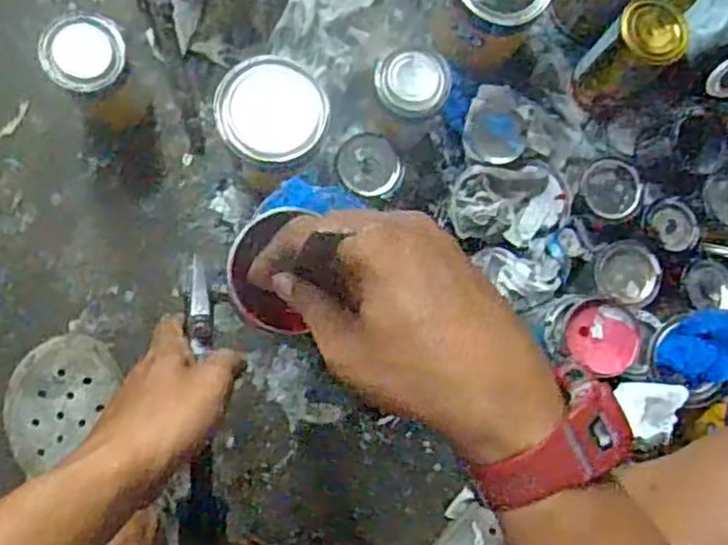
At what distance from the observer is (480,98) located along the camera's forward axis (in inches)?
30.78

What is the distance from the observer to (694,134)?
2.527 feet

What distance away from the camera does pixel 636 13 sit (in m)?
0.72

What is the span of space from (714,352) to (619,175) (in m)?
0.21

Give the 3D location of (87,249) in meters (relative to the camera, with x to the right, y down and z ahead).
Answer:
(-0.294, -0.023, 0.783)

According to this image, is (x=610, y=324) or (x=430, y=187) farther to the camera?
(x=430, y=187)

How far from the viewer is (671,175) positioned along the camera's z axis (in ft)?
2.60

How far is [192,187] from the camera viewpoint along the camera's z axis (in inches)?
31.51

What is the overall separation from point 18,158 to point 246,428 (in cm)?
37.8

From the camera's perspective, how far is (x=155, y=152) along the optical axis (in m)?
0.80

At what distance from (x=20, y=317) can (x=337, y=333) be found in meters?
0.56

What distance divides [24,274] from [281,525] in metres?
0.38

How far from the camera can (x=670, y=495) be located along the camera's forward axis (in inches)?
15.07

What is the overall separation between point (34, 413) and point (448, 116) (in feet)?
1.71

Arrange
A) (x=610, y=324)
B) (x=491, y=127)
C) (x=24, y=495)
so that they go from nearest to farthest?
(x=24, y=495) → (x=610, y=324) → (x=491, y=127)

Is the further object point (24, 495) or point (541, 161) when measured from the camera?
point (541, 161)

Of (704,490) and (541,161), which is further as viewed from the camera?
(541,161)

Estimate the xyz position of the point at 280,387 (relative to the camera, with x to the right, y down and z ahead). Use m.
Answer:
(-0.090, 0.126, 0.781)

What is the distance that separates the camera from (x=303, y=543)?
0.76 m

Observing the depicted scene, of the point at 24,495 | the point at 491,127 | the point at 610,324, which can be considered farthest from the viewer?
the point at 491,127

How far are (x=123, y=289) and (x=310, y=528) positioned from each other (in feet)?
1.06

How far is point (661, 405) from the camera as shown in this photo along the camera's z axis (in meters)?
0.68

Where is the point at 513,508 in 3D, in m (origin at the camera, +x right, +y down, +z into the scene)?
(0.064, 0.102, 0.301)
